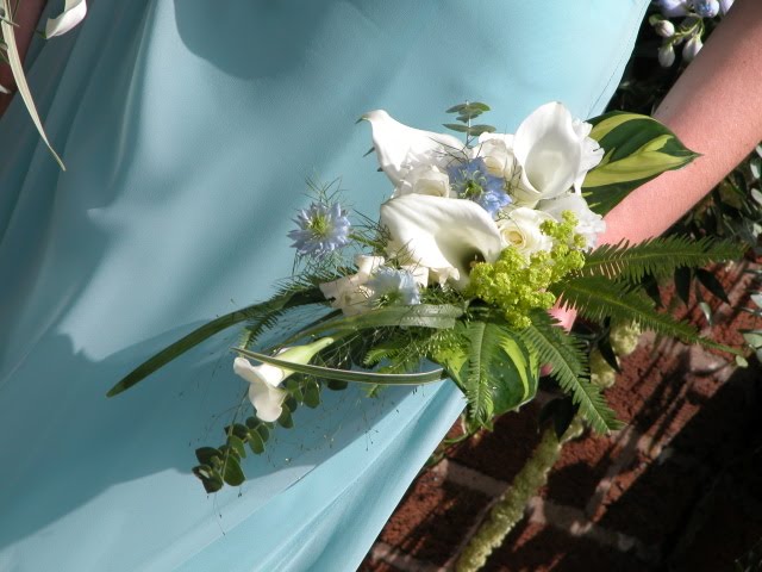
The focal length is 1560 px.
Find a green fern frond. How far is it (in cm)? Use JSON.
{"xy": [656, 257], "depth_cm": 115.2}
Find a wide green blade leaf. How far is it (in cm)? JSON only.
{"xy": [349, 372], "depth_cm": 107.8}
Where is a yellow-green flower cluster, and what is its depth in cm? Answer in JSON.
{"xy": [529, 274], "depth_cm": 112.1}
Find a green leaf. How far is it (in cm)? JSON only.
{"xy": [218, 325], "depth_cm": 122.7}
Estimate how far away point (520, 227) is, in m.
1.14
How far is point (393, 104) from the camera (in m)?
1.38
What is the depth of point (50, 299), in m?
1.35
